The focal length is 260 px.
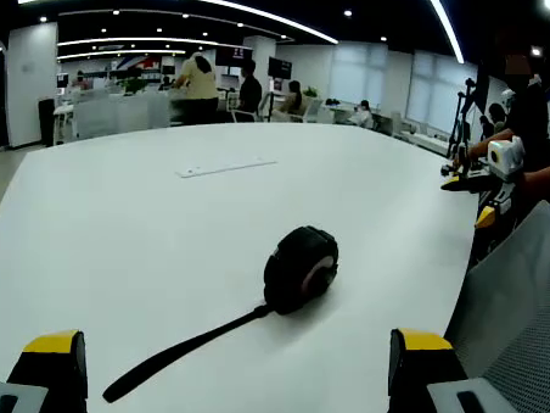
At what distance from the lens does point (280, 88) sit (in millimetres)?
5630

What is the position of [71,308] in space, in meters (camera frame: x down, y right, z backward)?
(0.116, -0.225, -0.205)

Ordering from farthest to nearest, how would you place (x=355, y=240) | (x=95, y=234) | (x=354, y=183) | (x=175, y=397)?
1. (x=354, y=183)
2. (x=355, y=240)
3. (x=95, y=234)
4. (x=175, y=397)

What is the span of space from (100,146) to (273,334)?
2.786 ft

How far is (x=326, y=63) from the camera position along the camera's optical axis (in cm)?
628.0

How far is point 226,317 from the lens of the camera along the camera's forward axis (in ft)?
0.83

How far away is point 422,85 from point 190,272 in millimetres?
6389

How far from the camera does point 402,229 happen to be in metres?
0.48

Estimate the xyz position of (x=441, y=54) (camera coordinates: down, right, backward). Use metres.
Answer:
(-3.473, 3.946, -4.287)

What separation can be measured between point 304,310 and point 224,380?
124 millimetres

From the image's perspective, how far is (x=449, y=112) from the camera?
4451 millimetres

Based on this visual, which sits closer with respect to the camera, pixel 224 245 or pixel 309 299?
pixel 309 299

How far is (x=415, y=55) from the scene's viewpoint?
4.68 metres

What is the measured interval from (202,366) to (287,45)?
8.31 m

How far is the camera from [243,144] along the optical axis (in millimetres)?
899

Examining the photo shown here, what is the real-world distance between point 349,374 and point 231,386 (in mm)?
113

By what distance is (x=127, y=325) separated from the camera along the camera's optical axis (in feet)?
0.70

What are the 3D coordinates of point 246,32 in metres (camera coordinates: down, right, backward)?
(-4.972, -0.700, -6.135)

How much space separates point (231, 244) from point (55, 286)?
25.8cm

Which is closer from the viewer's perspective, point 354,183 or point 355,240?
point 355,240

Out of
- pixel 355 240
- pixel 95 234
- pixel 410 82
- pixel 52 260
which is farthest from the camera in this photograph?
pixel 410 82

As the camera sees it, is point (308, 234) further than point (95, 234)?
No

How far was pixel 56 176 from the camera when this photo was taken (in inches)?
19.54
